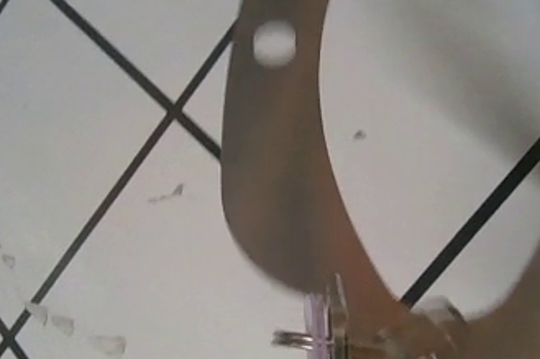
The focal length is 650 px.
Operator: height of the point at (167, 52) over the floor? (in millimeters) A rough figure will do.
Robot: 0
